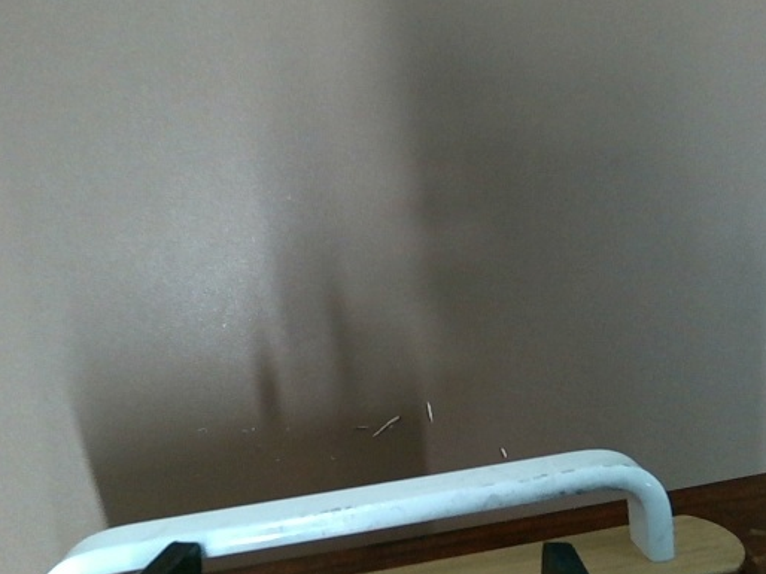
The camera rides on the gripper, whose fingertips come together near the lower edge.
Q: Which way, up or down in its own camera frame, should the end effector shift to point directly at the white handle seen at <389, 504>?
A: up
